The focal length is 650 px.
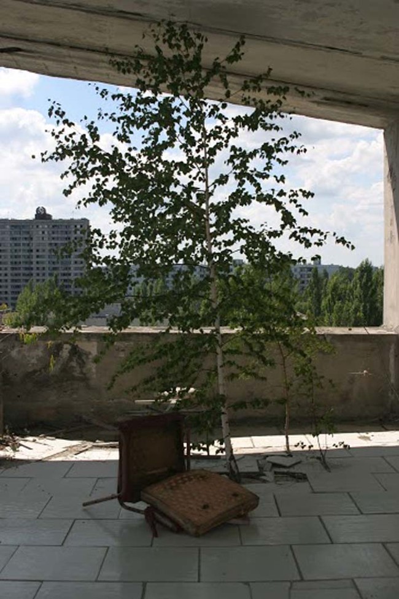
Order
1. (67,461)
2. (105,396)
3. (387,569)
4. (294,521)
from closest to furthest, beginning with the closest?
(387,569), (294,521), (67,461), (105,396)

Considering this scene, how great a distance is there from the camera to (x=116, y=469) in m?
5.36

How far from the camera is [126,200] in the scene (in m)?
4.49

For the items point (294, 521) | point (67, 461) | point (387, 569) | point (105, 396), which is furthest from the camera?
point (105, 396)

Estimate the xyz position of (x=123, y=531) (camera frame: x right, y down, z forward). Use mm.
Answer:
(-465, 1425, 3998)

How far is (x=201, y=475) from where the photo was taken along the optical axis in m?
4.34

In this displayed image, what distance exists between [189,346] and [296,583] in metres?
1.89

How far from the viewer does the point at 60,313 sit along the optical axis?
4.52m

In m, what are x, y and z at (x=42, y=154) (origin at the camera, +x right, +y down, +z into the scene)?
(-1.11, -1.02, 4.60)

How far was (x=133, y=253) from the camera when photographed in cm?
461

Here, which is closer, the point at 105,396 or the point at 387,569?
the point at 387,569

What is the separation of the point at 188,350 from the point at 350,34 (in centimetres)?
261

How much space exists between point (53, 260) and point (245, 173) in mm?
1761

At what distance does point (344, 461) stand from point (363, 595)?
2.44m

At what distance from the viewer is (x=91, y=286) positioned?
15.1 ft

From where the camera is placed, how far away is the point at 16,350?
6730 millimetres

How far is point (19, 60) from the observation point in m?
6.25

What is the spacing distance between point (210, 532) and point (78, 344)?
3249mm

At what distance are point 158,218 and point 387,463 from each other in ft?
9.22

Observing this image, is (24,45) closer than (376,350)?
Yes

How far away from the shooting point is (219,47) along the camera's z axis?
5.29 meters

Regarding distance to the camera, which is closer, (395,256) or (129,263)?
(129,263)

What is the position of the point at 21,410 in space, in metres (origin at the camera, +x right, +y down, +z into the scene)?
(-1.84, 1.15, 6.75)
